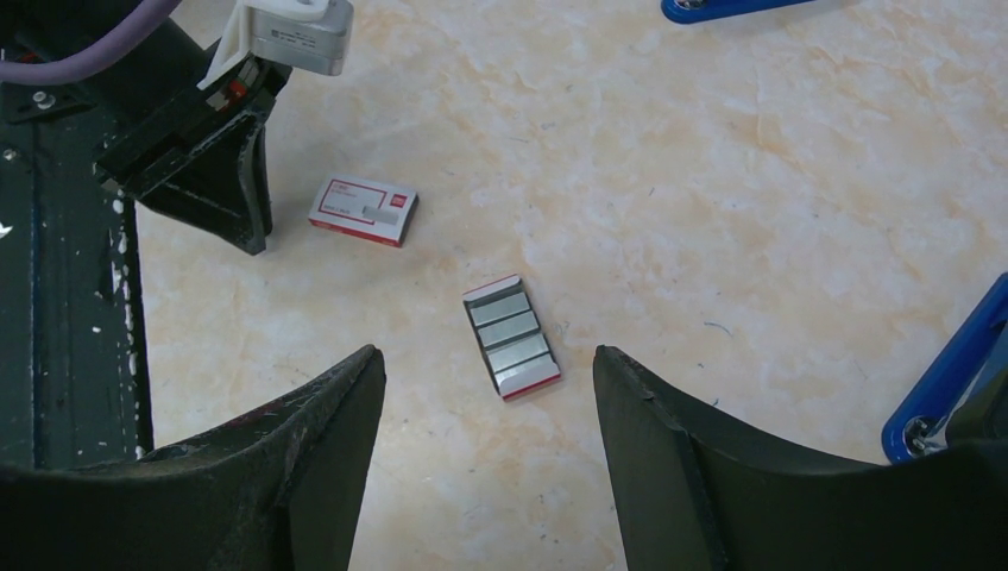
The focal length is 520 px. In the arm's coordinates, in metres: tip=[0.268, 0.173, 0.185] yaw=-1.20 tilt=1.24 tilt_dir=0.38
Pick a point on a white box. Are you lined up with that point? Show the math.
White box: pixel (361, 208)
Going straight down, the gripper lands at: (503, 427)
Offset right in the image: about -0.098 m
Offset up in the image: about 0.144 m
Image right, in the arm's axes = (cos(yaw), sin(yaw)) = (cos(-1.20), sin(-1.20)) = (0.362, -0.932)
Image up, in the arm's axes = (-sin(yaw), cos(yaw)) = (0.932, 0.362)
Move = offset right * image right + offset up * image up = -0.098 * (0.362, -0.932) + 0.144 * (0.932, 0.362) = (0.099, 0.143) m
Target = tip + move = (0.268, 0.173) + (0.099, 0.143) = (0.367, 0.316) m
Length of the move = sqrt(0.099^2 + 0.143^2) = 0.174 m
Lined up (within 0.02 m)? 0.174 >= 0.02, so no
